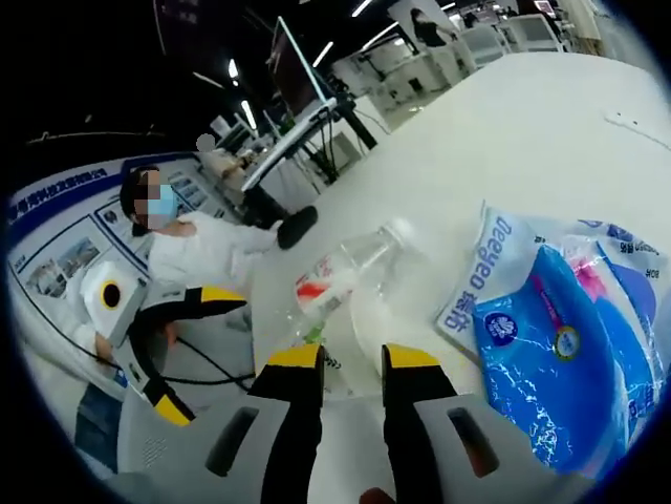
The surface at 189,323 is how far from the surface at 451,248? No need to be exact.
349 millimeters
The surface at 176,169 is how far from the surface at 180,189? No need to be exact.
658 millimeters
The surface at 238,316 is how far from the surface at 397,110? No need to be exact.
4206 millimeters
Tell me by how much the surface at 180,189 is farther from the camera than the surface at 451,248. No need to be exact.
3052 millimeters
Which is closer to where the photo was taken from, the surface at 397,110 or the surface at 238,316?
the surface at 238,316
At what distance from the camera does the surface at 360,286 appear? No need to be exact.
175 millimeters
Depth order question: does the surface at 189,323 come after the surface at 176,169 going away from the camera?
no
